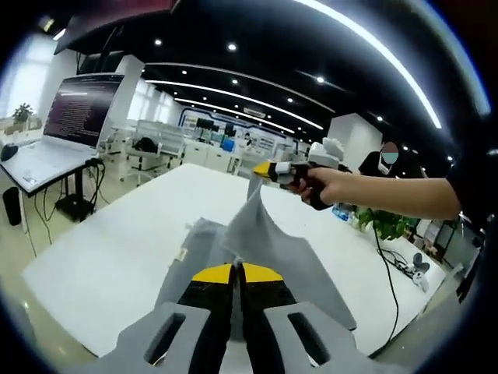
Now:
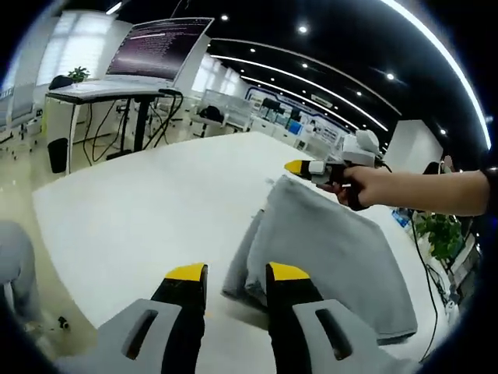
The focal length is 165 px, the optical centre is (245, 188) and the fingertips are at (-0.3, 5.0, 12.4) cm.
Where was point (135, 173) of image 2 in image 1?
[87, 244]
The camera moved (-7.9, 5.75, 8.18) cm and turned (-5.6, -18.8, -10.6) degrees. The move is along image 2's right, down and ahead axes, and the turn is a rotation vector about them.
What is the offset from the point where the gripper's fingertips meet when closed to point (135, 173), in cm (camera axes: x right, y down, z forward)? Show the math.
In image 1: (87, 244)
Lens distortion: too large to triangulate
Depth by eye ≈ 20.5 cm
Right of the camera ≈ -16.4 cm
Down from the camera ≈ -2.3 cm
From the fingertips = (right, down, depth) - fingertips = (-16.4, -2.3, 20.5) - (-0.3, 5.0, 12.4) = (-16.1, -7.3, 8.1) cm
Between the fingers? no
